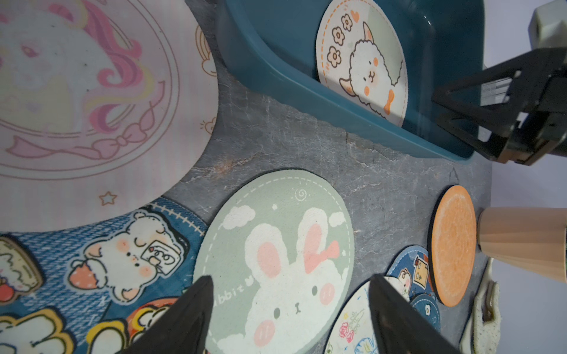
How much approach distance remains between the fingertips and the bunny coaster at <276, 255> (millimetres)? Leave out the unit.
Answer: 75
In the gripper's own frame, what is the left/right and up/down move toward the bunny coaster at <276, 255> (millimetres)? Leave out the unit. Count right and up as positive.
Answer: -8, -62
